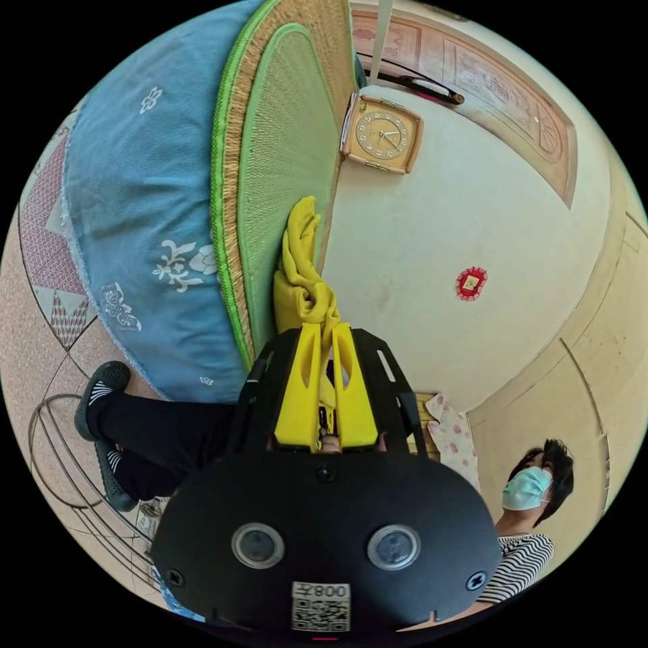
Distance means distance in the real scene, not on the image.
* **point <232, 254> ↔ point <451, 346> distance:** 1.892 m
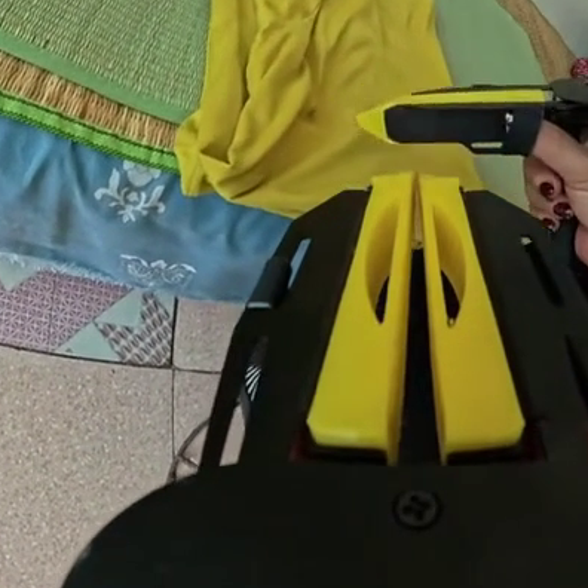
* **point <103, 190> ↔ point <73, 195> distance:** 0.026 m
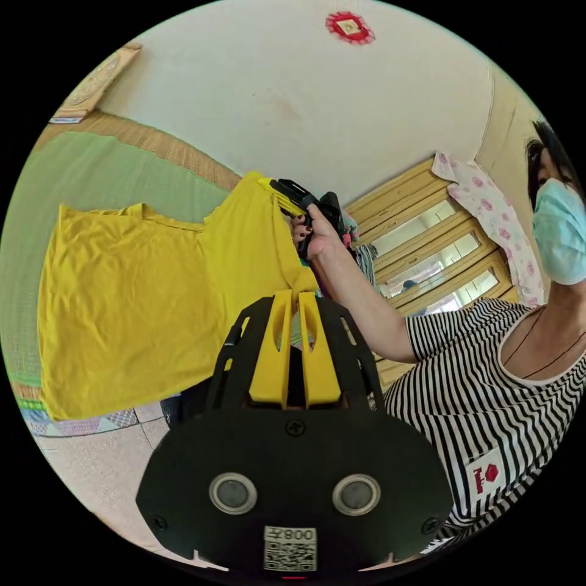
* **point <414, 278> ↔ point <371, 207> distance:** 0.801 m
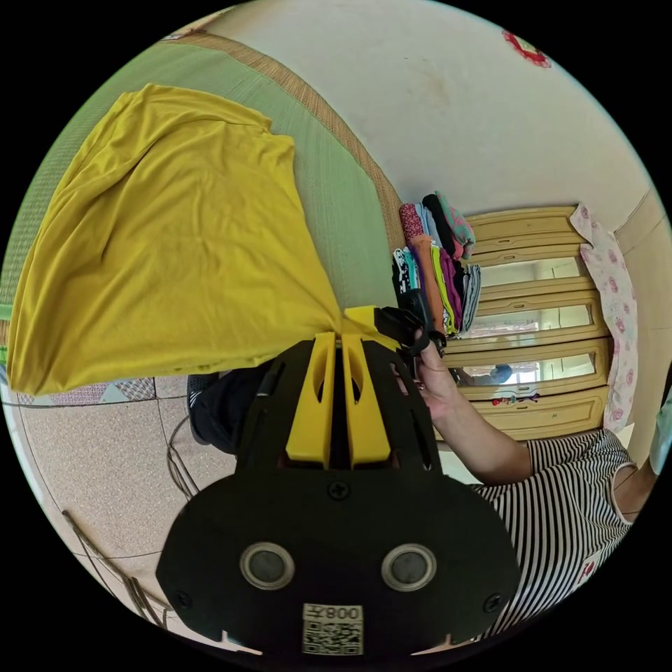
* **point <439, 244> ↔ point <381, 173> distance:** 0.556 m
